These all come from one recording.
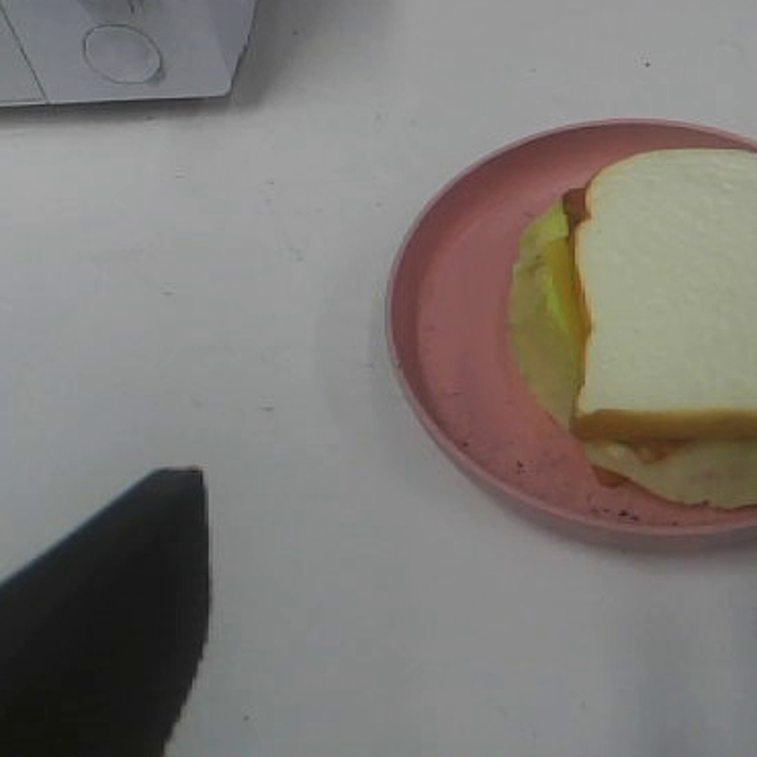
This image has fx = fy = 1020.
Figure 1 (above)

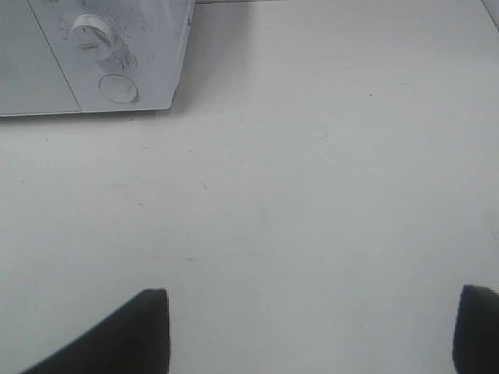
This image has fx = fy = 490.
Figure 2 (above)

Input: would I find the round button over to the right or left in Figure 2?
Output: left
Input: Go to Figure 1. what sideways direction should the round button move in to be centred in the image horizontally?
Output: right
